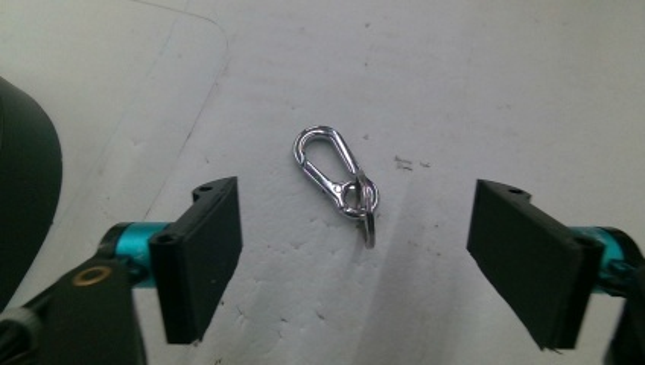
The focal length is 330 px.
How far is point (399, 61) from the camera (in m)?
0.169
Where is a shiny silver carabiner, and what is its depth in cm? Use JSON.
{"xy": [336, 190], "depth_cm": 14.2}
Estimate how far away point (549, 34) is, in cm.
17.4
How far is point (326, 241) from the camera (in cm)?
13.7
